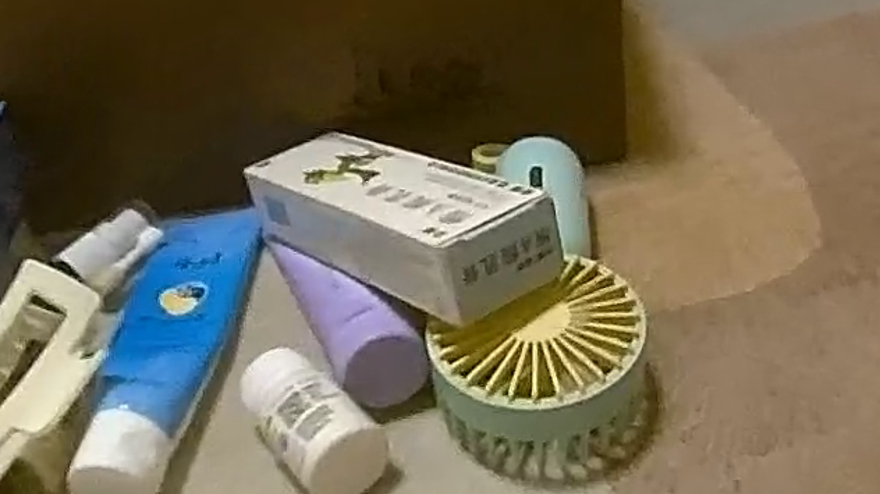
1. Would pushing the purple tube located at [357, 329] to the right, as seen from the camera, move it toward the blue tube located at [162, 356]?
no
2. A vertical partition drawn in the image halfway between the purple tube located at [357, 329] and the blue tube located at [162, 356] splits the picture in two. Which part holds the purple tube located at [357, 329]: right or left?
right
